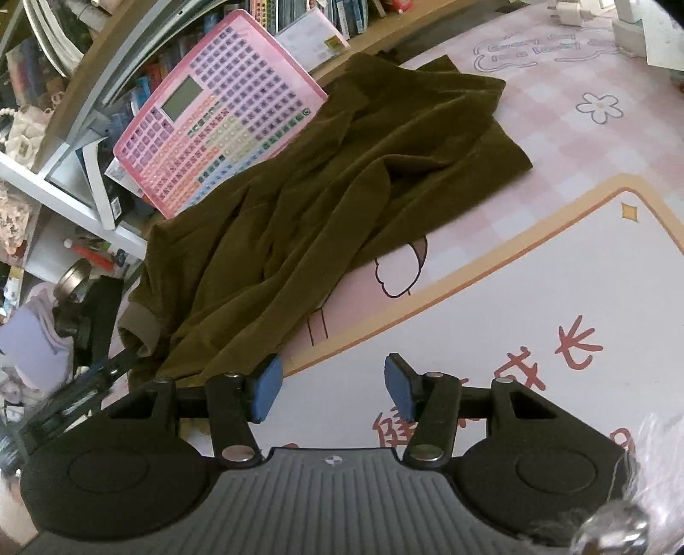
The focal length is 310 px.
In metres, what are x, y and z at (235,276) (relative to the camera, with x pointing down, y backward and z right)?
(-0.008, -0.285, -0.087)

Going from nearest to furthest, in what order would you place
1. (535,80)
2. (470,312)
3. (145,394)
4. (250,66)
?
(145,394) < (470,312) < (535,80) < (250,66)

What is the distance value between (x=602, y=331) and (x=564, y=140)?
0.140 meters

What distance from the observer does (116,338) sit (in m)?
0.569

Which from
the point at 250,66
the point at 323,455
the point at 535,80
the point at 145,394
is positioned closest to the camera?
the point at 323,455

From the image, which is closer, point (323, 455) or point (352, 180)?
point (323, 455)

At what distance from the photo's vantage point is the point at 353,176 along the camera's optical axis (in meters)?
0.246

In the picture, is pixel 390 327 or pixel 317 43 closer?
pixel 390 327

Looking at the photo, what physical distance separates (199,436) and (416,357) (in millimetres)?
227

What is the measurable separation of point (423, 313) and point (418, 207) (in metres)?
0.073

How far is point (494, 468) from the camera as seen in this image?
1.86 inches

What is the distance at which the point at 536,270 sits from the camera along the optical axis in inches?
6.10

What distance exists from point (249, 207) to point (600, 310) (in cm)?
28.6

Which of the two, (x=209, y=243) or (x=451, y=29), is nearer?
(x=209, y=243)

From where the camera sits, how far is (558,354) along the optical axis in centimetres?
13.1

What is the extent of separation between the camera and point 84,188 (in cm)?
48.6

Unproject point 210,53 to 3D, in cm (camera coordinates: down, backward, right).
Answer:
(-32.3, -33.5, -16.7)

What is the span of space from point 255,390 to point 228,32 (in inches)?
17.97

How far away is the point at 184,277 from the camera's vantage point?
11.81 inches

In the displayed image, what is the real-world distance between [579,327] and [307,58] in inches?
17.68

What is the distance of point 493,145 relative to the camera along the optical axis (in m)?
0.188

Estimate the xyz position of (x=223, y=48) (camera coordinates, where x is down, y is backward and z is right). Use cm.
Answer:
(-32.6, -33.2, -14.6)

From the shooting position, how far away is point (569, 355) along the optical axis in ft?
0.413
